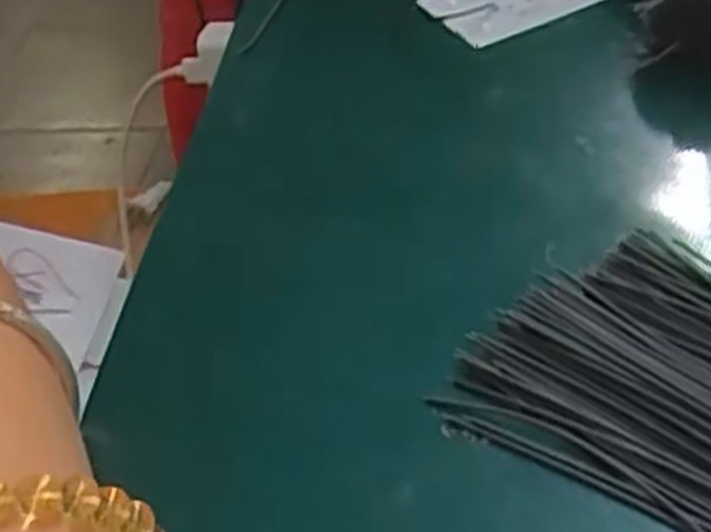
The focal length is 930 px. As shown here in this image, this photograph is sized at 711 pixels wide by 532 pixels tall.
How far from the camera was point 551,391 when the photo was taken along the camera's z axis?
23.5 cm

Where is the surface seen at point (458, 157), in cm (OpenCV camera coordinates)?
(3.6, -3.8, 32.7)

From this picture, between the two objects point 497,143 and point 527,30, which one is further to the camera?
point 527,30

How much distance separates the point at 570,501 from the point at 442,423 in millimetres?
39

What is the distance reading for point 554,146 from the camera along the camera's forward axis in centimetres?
32.4

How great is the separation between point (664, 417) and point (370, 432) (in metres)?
0.074

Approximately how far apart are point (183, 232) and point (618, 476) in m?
0.152

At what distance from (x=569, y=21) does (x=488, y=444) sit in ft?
0.759

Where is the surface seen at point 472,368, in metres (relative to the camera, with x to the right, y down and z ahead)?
(0.031, 0.027, 0.245)

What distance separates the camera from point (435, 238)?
0.977 ft

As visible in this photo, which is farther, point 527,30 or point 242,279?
point 527,30

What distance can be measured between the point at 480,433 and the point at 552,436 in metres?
0.018

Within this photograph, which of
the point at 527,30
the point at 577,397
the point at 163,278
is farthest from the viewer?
the point at 527,30

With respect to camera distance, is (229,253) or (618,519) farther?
(229,253)

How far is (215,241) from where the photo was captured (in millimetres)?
294

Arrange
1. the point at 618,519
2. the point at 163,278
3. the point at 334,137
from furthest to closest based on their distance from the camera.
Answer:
the point at 334,137
the point at 163,278
the point at 618,519

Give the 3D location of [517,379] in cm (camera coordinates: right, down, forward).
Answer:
(4.2, 3.0, 23.9)

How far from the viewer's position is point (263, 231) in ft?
0.979

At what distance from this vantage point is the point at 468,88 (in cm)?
36.0

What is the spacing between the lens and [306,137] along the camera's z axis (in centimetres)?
32.3

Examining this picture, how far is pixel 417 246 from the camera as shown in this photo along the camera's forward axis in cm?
29.4

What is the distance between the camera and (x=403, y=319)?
26.9 cm

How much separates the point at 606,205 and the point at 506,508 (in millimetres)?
125
